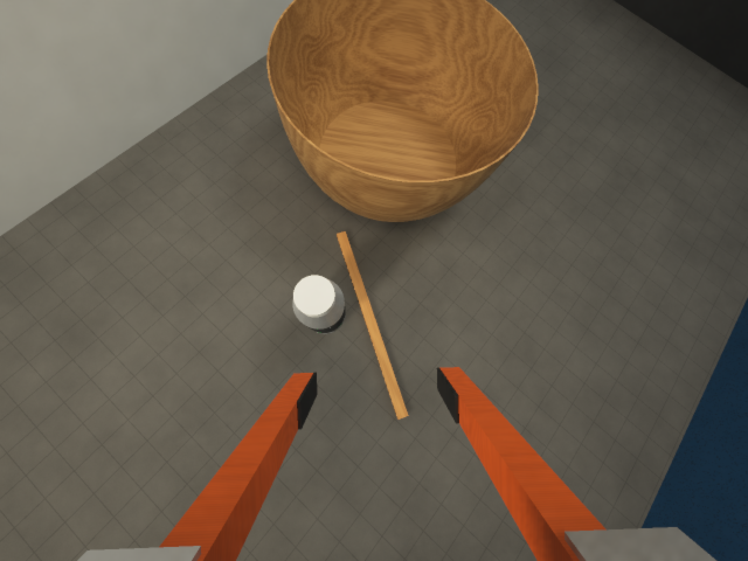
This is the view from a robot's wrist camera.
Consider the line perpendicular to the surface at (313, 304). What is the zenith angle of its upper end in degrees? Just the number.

0

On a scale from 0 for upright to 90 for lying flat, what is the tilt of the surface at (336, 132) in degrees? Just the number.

90

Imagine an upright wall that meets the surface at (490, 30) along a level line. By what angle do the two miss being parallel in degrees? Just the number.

1

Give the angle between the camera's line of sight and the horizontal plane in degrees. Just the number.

75

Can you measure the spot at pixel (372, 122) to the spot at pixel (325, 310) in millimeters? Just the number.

289

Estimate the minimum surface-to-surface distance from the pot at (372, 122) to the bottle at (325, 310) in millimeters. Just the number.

78

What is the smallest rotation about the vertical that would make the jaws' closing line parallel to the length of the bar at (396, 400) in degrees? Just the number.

73

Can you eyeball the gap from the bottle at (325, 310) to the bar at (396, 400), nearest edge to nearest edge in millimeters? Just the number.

16

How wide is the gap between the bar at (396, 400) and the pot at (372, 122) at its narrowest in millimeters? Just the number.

23

